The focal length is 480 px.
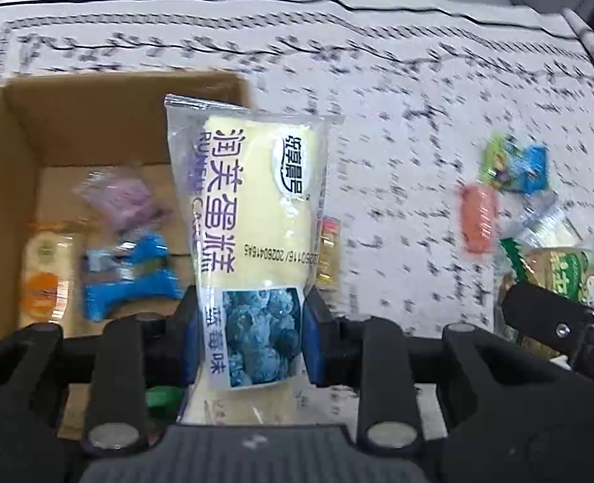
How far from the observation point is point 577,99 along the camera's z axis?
42.2cm

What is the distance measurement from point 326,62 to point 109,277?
25.1cm

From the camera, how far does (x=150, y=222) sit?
0.300 meters

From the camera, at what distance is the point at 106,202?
29.0cm

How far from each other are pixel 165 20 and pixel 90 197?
18.6cm

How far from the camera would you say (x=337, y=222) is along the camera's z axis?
34.7 centimetres

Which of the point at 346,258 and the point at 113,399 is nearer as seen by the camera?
the point at 113,399

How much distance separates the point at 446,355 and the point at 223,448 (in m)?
0.054

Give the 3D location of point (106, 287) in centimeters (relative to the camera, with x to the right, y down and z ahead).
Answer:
(-11.8, 3.1, 28.0)

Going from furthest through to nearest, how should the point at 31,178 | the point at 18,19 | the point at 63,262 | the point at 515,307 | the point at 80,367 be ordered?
1. the point at 18,19
2. the point at 31,178
3. the point at 63,262
4. the point at 515,307
5. the point at 80,367

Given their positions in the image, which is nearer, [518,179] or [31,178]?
[31,178]

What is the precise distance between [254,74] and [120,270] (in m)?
0.199

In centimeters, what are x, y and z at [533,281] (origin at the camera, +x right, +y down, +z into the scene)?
(9.5, 1.8, 17.4)

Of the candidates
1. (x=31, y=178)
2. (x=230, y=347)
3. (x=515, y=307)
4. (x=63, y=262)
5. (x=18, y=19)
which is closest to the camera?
(x=230, y=347)

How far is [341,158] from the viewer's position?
364mm

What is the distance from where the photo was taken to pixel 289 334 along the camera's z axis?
138mm

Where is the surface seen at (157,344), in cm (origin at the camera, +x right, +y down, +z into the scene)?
(-3.0, 2.3, 9.9)

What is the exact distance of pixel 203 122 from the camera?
14.0 centimetres

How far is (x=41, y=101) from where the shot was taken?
9.82 inches

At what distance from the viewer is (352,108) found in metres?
0.379

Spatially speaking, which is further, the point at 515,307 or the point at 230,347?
the point at 515,307

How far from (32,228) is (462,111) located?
366 mm

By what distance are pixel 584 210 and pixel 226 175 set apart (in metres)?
0.364
